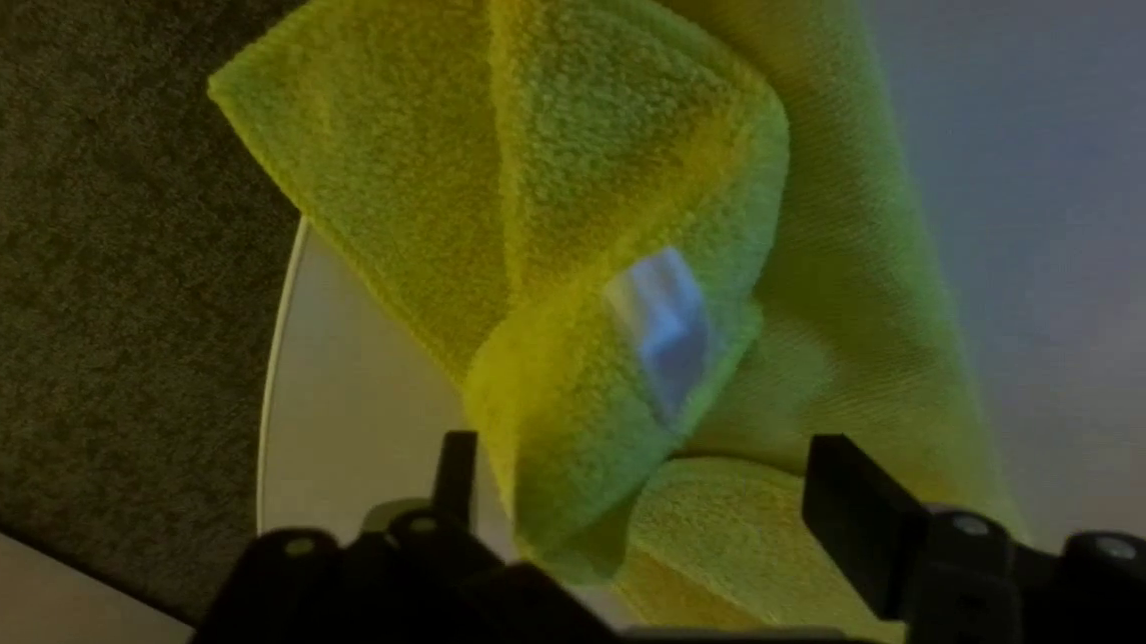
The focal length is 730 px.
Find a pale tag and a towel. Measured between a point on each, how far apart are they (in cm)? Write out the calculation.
Pale tag: at (666, 330), depth ≈ 17.3 cm
Towel: at (627, 149), depth ≈ 17.0 cm
Gap in the image plane ≈ 4.3 cm
Depth gap = 17.3 - 17.0 = 0.3 cm
Straight-line distance = √(gap in the image plane² + depth gap²) = √(4.3² + 0.3²) = 4.3 cm
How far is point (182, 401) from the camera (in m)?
1.413
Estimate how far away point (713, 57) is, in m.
0.160
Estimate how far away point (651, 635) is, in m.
0.101
